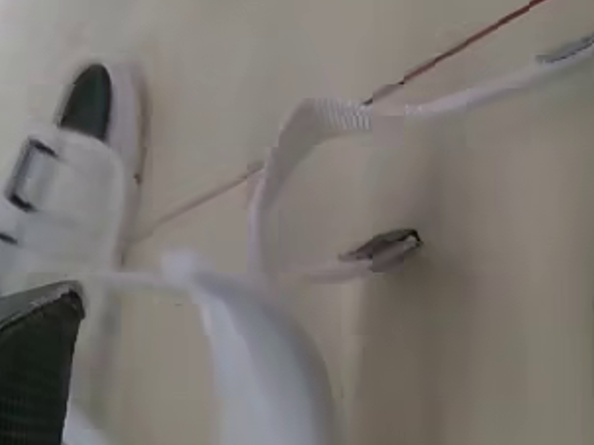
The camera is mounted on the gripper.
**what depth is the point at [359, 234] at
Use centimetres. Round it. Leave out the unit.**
23

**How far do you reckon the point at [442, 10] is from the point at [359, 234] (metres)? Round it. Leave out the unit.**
0.07

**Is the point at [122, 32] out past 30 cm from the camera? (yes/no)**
yes

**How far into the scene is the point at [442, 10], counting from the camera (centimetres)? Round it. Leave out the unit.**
22

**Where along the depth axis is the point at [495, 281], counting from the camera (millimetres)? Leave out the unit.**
183

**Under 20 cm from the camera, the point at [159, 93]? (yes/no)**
no

